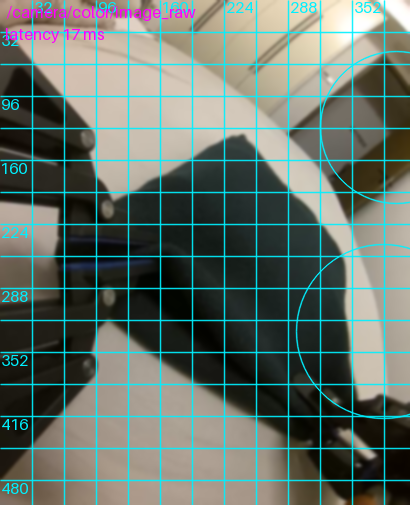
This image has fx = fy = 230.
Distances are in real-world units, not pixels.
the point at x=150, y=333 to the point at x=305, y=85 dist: 2969 mm
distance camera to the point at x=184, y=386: 124 mm
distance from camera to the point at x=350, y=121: 2575 mm
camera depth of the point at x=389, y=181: 1694 mm
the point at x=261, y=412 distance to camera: 135 mm
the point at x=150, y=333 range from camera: 121 mm
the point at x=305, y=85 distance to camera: 1985 mm
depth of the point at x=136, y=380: 107 mm
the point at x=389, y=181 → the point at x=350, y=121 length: 1577 mm
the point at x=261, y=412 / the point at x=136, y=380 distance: 95 mm
